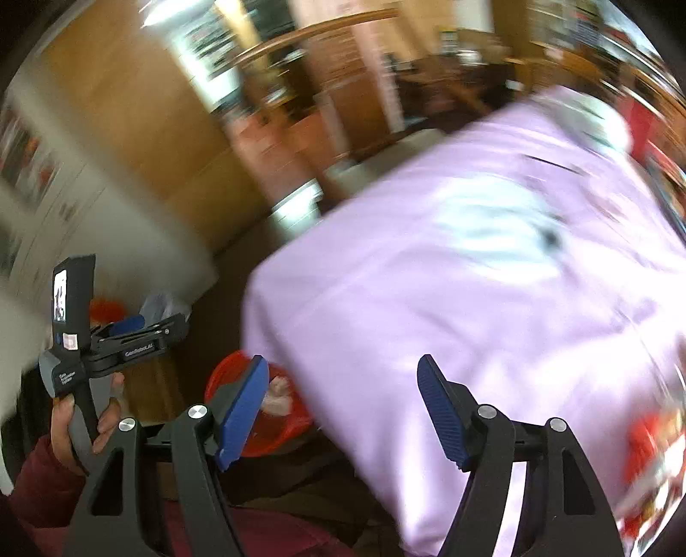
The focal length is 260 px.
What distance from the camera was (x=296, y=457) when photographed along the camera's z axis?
2.866ft

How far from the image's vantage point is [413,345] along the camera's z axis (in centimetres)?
23.0

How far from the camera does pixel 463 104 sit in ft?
1.861

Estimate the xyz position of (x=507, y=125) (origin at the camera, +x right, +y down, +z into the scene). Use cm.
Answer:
(27.9, -28.7, 32.2)

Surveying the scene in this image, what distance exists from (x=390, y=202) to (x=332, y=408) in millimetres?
237

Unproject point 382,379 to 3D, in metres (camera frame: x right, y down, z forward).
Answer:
(0.032, 0.076, 0.219)

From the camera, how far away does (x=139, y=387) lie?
82.9 cm

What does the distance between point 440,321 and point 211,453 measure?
0.709 feet

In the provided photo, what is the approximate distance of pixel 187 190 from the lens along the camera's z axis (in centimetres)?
123.6

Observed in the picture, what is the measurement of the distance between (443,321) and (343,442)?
14.1cm

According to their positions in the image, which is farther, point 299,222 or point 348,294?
point 299,222

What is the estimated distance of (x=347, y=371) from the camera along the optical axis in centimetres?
22.5

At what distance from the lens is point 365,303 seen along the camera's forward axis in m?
0.257

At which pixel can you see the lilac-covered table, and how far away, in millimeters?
[471,274], 244 millimeters

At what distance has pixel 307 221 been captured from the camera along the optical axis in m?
1.433

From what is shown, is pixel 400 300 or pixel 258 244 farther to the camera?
pixel 258 244

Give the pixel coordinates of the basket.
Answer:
[282, 421]

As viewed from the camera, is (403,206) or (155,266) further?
(155,266)

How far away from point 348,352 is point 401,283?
0.086 meters
